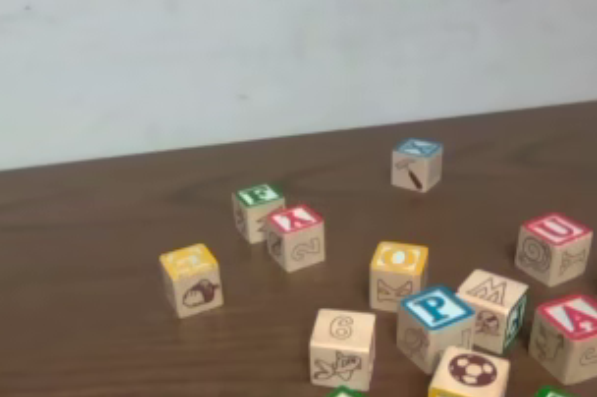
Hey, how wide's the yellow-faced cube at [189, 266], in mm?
33 millimetres.
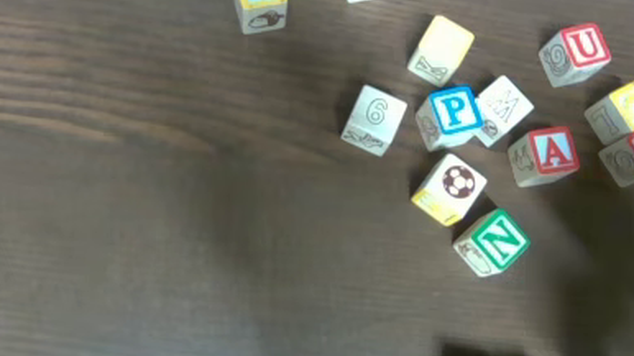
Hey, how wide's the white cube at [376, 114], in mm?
30 millimetres.
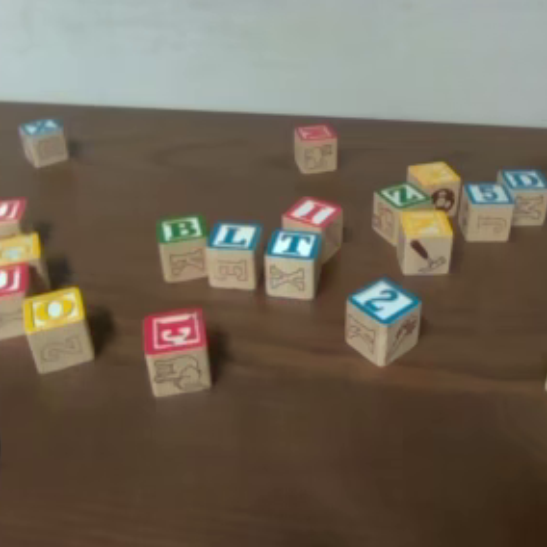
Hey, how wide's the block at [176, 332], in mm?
29 millimetres.
